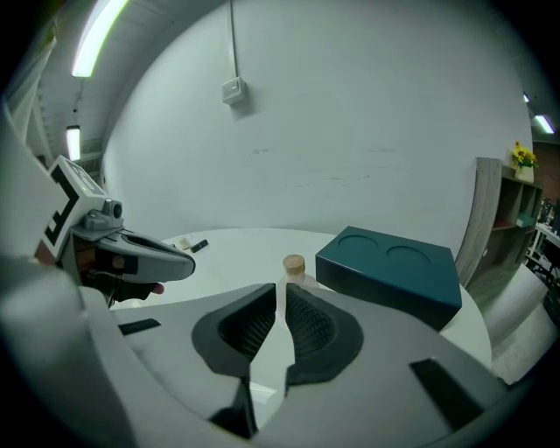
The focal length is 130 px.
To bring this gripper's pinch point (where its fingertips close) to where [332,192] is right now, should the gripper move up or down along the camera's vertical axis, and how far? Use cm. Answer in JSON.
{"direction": "up", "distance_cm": 15.5}

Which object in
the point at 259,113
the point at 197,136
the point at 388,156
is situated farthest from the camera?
the point at 197,136

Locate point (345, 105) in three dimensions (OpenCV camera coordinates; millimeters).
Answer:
(211, -382, 325)

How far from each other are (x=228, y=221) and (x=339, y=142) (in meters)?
0.58

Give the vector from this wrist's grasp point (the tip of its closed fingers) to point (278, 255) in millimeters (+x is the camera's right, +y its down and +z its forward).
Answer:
(1, 44, 271)

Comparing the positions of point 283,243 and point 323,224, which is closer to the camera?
point 283,243

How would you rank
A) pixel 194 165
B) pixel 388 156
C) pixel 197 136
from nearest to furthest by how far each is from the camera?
pixel 388 156 < pixel 197 136 < pixel 194 165

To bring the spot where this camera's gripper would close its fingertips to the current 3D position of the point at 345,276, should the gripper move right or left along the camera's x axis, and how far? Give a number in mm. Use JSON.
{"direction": "right", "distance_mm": 114}

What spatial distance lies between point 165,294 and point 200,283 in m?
0.10

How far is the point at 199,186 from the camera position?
23.71 inches

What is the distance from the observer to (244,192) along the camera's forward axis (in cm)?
54.3

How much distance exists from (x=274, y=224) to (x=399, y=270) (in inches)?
17.99

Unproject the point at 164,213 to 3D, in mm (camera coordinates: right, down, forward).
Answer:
(-864, -57, 792)

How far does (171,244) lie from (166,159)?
1.721 feet

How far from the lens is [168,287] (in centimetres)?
27.6

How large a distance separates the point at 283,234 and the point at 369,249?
315mm

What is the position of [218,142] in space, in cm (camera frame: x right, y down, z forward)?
(-27.0, -34.4, 49.1)

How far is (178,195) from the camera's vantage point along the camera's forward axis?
675 mm

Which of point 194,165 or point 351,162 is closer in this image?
point 351,162

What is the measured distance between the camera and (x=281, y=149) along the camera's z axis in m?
0.44

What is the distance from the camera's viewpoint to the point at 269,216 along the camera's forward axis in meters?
0.55

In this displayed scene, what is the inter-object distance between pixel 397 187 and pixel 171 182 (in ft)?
3.67

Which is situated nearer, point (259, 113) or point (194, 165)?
point (259, 113)

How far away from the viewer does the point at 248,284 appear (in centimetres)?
28.1

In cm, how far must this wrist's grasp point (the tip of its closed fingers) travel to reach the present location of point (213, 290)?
24.7

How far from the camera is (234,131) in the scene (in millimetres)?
458

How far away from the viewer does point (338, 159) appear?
400mm
